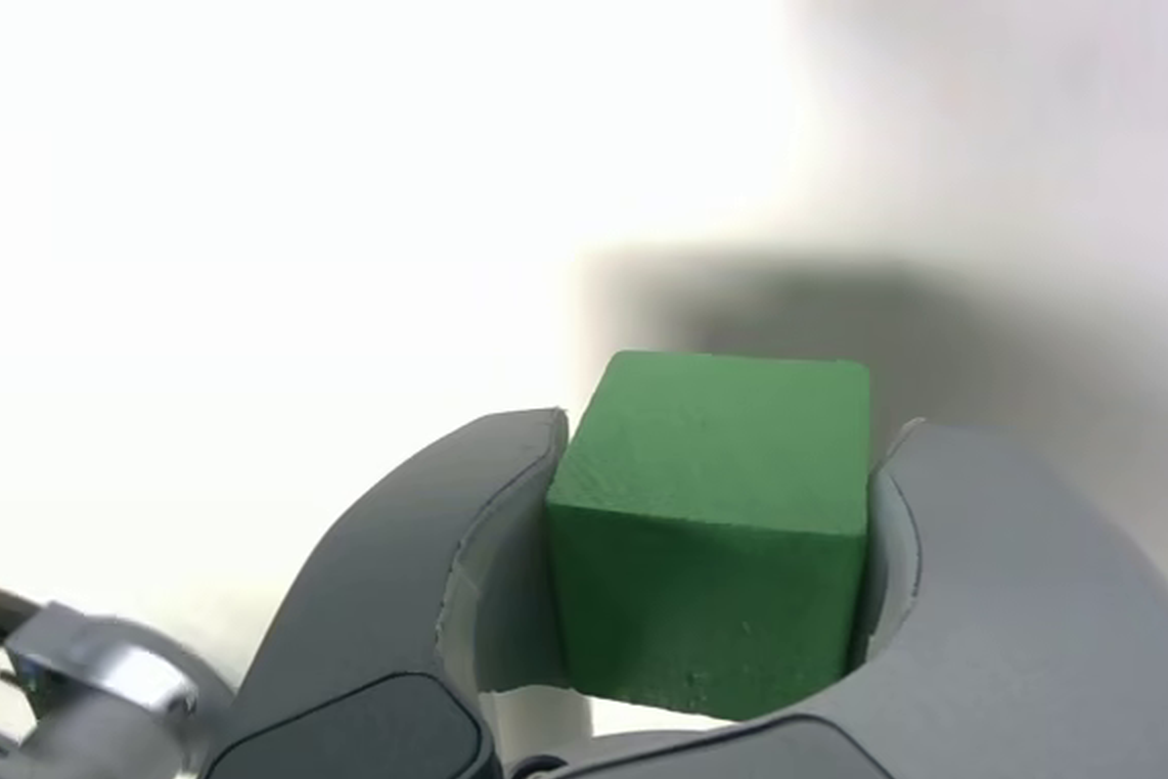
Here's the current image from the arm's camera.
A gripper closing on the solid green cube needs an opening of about 39 millimeters.
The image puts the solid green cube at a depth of 96 millimeters.
